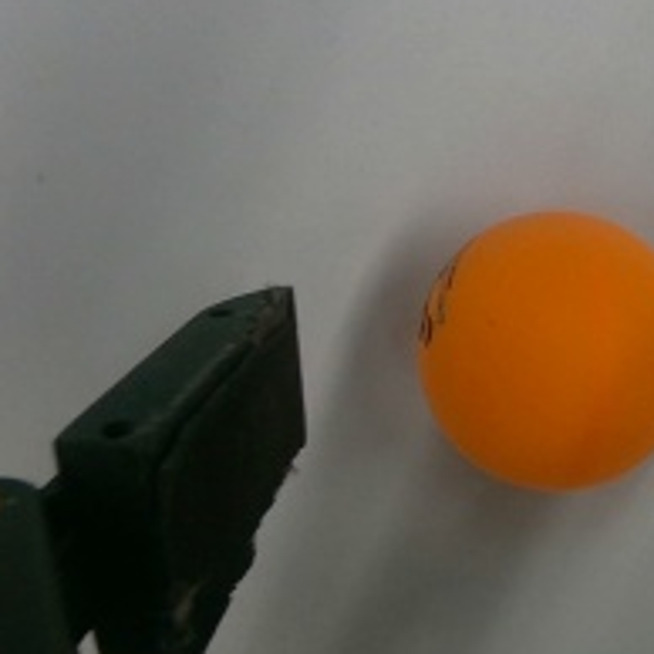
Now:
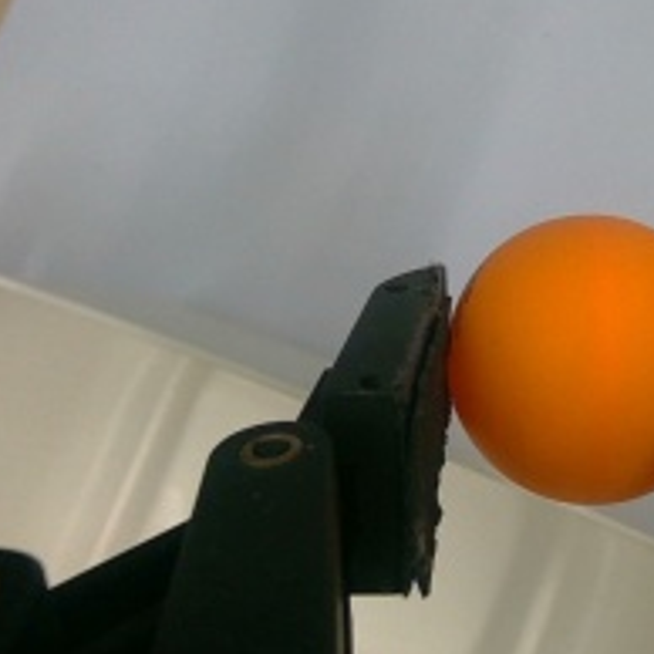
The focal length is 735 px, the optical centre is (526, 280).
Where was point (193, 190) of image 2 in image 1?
out of view
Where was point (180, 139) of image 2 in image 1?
out of view
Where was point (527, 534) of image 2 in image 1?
out of view
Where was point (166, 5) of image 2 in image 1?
out of view
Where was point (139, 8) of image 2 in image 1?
out of view
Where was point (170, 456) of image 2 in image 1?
out of view
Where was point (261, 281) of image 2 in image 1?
out of view
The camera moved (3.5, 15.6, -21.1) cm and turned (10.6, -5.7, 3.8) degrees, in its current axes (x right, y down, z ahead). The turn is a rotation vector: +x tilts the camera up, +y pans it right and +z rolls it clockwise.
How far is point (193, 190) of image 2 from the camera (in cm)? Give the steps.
Match in image 1: out of view, so can't triangulate
Depth ≈ 34.5 cm
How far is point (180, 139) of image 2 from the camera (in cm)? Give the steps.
Match in image 1: out of view, so can't triangulate
Depth ≈ 34.8 cm
